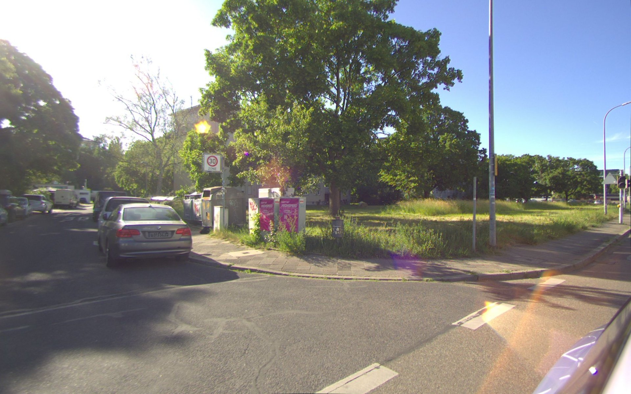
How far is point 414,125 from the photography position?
54.0 ft

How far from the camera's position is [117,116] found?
3117 centimetres

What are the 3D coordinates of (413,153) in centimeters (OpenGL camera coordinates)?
(532, 197, -1688)

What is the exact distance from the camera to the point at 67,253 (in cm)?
880

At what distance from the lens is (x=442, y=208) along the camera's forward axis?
23.5m

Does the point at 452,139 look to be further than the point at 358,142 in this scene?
Yes

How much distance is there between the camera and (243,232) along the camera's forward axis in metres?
11.5

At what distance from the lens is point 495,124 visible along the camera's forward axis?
927cm

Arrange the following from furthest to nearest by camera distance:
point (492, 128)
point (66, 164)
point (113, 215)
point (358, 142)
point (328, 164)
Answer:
point (66, 164)
point (328, 164)
point (358, 142)
point (492, 128)
point (113, 215)

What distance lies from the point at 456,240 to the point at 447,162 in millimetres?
39691

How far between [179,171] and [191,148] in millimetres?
22245

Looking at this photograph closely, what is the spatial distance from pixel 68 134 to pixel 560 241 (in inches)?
1630

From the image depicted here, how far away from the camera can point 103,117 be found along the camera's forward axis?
30189mm

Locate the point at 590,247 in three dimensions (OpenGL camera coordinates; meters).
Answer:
(8.68, -1.63, -10.14)

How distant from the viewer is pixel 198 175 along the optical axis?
57.1 ft

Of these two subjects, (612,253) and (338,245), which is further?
(612,253)

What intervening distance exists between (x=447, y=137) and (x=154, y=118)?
37.9 meters

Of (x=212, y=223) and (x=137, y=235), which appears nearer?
(x=137, y=235)

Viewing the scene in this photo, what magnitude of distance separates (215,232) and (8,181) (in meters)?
26.8

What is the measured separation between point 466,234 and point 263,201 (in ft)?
19.6

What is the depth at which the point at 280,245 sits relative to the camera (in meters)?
9.07

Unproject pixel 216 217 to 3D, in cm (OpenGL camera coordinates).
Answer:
(-372, -92, -1283)

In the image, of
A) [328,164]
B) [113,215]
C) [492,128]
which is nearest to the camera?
[113,215]
